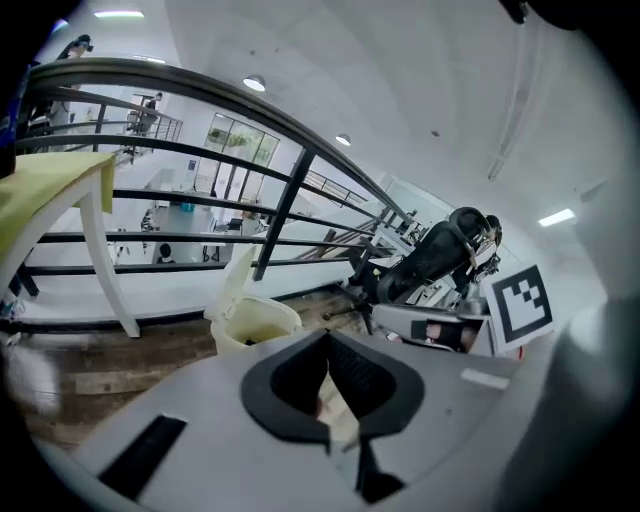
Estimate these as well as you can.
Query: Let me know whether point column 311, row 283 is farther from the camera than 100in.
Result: Nope.
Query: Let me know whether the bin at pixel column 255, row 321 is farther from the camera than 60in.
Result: Nope.
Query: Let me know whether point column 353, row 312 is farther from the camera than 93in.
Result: Nope.
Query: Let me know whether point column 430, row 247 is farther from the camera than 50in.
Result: Nope.
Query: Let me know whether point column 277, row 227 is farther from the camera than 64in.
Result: Nope.
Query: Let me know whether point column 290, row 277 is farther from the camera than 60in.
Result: Nope.
